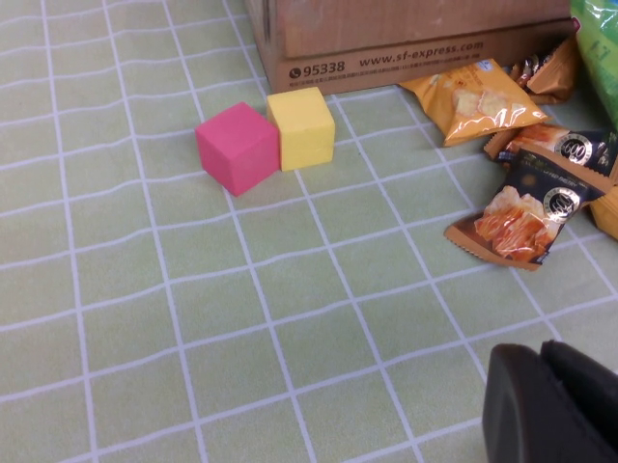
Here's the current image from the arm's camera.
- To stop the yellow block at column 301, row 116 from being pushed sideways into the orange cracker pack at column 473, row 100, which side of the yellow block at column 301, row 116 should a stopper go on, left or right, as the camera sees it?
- right
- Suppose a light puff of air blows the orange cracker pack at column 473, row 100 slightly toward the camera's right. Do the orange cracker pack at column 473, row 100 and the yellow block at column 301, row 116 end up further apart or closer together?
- further apart
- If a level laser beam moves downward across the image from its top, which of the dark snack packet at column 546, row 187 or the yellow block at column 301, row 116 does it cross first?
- the yellow block
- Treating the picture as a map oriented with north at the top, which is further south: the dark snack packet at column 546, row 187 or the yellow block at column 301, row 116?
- the dark snack packet
